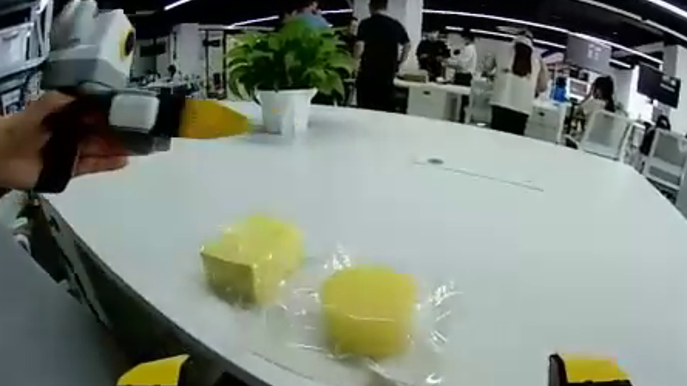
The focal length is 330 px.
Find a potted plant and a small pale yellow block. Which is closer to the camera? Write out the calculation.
Potted plant: at (294, 62), depth: about 74.6 cm
Small pale yellow block: at (368, 301), depth: about 25.1 cm
Compare the depths: 25.1 < 74.6
Answer: small pale yellow block
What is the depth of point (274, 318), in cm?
27.1
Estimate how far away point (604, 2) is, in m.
3.245
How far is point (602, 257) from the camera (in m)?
0.383
